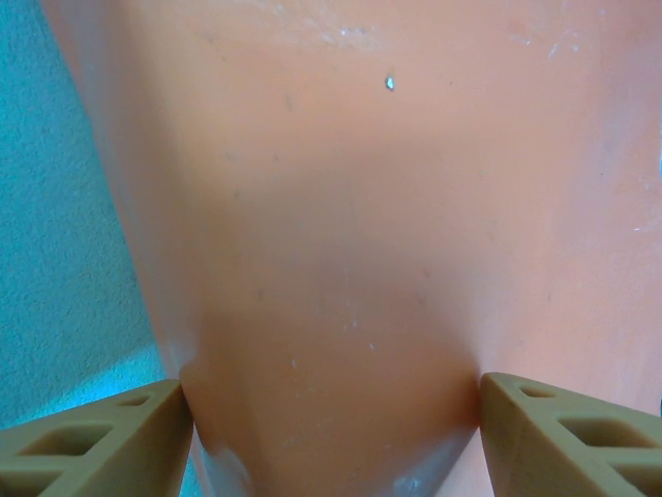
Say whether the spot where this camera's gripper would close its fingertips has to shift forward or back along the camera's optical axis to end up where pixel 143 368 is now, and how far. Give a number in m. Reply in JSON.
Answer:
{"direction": "forward", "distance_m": 0.018}

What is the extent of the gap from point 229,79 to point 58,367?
3.33 inches

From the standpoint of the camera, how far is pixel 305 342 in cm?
7.7

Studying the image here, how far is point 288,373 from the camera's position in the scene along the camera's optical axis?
7.6 centimetres

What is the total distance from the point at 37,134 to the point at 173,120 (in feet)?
0.166

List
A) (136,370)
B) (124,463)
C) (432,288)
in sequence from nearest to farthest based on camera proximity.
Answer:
(124,463) → (432,288) → (136,370)

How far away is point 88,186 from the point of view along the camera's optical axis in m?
0.101

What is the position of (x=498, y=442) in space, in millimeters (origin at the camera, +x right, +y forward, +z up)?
(36, 83, -41)

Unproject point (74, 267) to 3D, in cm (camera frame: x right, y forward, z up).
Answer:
(-6.3, 10.0, -0.5)

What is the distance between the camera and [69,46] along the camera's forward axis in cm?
9.4

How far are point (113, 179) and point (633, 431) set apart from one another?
4.62 inches

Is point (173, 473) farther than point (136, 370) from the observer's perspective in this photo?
No

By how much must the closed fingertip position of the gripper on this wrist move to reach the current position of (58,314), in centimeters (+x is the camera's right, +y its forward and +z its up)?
(-6.8, 0.6, 1.7)

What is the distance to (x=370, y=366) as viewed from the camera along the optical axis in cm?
8.3

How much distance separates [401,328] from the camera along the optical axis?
0.085m

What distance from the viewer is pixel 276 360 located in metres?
0.075

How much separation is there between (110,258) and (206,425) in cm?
5.2

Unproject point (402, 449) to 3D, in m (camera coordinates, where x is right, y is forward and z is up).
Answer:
(0.017, 0.088, -0.045)

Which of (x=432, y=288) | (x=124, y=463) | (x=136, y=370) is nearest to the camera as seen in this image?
(x=124, y=463)

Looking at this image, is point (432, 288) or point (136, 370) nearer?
point (432, 288)

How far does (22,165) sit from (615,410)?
0.133 meters

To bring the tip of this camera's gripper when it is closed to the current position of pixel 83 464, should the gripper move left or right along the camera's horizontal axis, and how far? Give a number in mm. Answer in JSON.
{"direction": "left", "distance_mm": 37}

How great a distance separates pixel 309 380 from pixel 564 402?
0.157ft

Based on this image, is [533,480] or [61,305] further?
[61,305]

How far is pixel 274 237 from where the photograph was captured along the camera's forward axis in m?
0.072

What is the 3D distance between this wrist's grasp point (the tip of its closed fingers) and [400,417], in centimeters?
1.7

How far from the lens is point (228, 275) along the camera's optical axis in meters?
0.072
